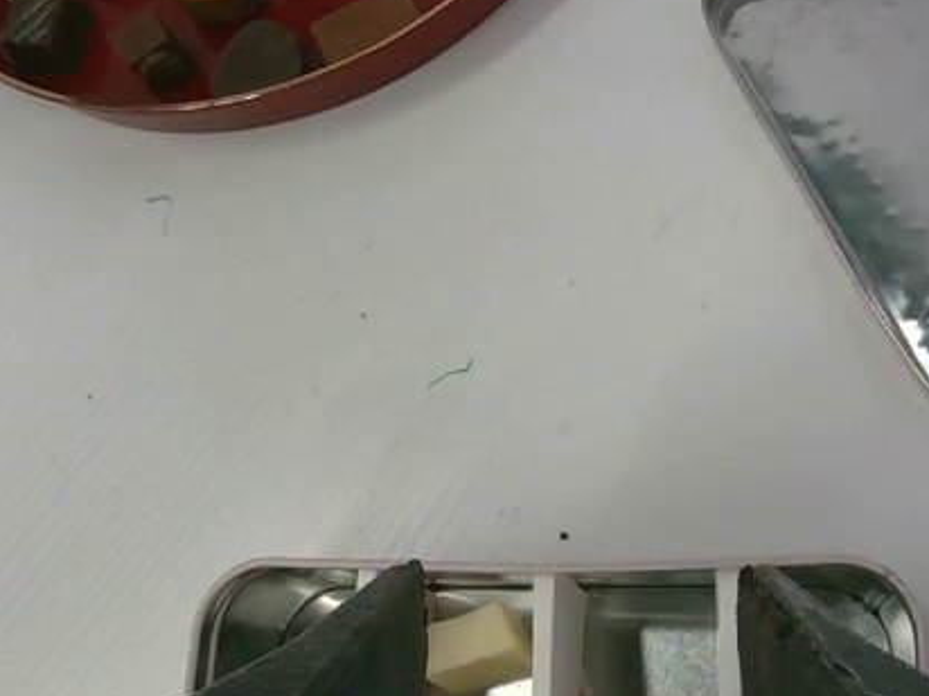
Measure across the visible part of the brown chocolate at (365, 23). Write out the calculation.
Actual size: about 3.5 cm
Opposite edges: (319, 45), (411, 2)
Size in pixels = sqrt((411 - 319)^2 + (45 - 2)^2) = 102 px
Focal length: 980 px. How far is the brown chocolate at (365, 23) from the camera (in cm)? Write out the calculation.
Depth = focal length * actual size / size in pixels = 980 * 3.5 / 102 = 33.6 cm
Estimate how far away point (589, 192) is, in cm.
32.7
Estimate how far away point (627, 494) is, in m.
0.298
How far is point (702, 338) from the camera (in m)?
0.307
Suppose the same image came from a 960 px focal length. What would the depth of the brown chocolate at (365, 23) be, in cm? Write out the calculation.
Depth = focal length * actual size / size in pixels = 960 * 3.5 / 102 = 32.9 cm
